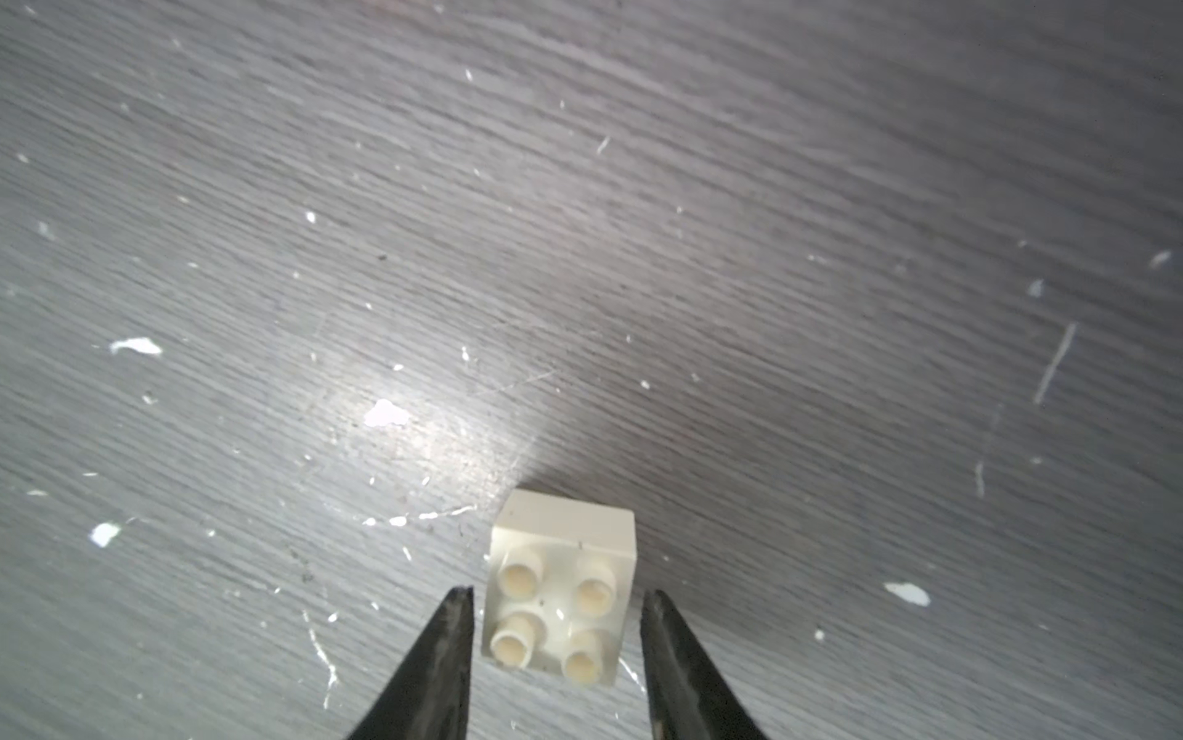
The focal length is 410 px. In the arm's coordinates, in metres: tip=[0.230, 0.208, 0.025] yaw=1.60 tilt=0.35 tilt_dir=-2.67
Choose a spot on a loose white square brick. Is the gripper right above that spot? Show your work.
Loose white square brick: pixel (562, 532)
Spot straight below the gripper: (598, 612)
Gap right in the picture ~ -0.007 m
Gap up in the picture ~ 0.019 m
Picture right, in the arm's axes = (cos(yaw), sin(yaw)) = (cos(1.60), sin(1.60)) = (-0.029, 1.000)
Picture up, in the arm's axes = (-sin(yaw), cos(yaw)) = (-1.000, -0.029)
Move = gap right * picture right + gap up * picture up = -0.007 * (-0.029, 1.000) + 0.019 * (-1.000, -0.029) = (-0.019, -0.008) m
Target = tip + move = (0.230, 0.208) + (-0.019, -0.008) = (0.211, 0.200) m
Length of the move = sqrt((-0.019)**2 + (-0.008)**2) = 0.021 m
Lined up (within 0.02 m)? 0.021 >= 0.02, so no
